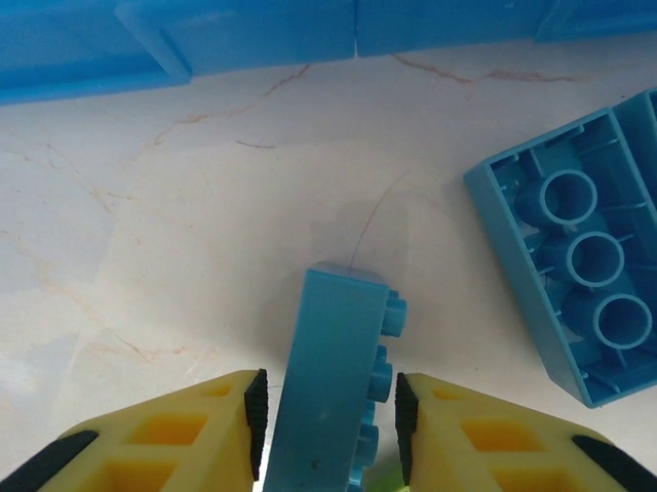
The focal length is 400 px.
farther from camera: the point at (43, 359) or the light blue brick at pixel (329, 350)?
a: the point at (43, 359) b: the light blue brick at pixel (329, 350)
a
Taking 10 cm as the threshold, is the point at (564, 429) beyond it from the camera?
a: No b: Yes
a
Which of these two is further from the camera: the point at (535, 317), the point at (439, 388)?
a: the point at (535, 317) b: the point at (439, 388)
a
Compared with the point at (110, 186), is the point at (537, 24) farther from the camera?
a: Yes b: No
b
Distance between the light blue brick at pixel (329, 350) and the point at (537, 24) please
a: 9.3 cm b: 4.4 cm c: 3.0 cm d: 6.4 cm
a
